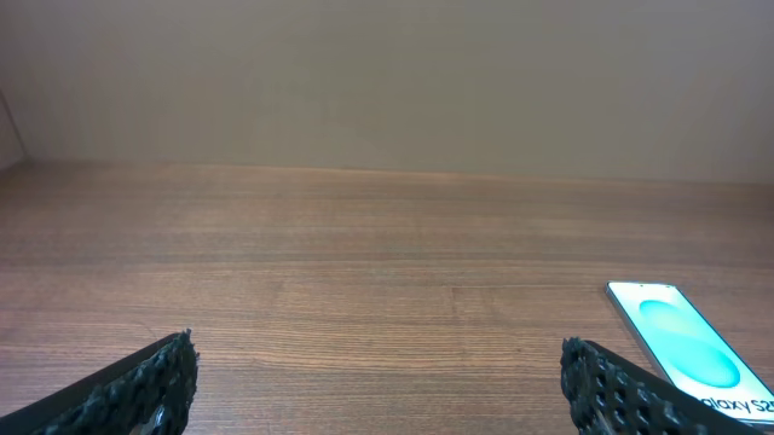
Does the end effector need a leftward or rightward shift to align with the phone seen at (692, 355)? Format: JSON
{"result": "right"}
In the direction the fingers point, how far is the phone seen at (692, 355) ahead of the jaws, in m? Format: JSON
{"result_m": 0.162}
